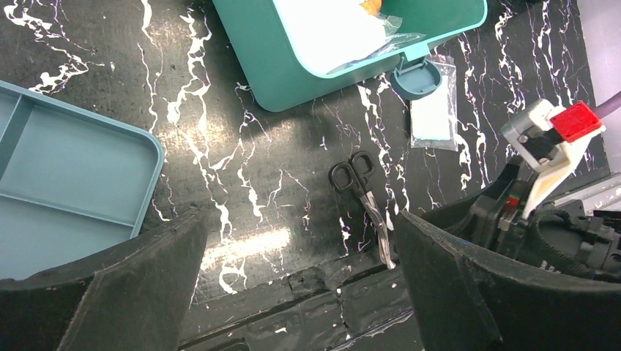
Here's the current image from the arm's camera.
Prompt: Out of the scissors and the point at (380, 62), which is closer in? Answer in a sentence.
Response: The point at (380, 62) is the nearer one.

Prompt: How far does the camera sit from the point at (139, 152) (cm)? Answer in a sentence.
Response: I'd say 28.3 centimeters.

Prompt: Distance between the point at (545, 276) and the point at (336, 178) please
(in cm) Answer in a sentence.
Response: My estimate is 29.5 centimeters.

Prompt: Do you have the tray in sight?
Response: yes

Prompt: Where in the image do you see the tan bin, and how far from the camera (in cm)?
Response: No tan bin in view, so I can't say.

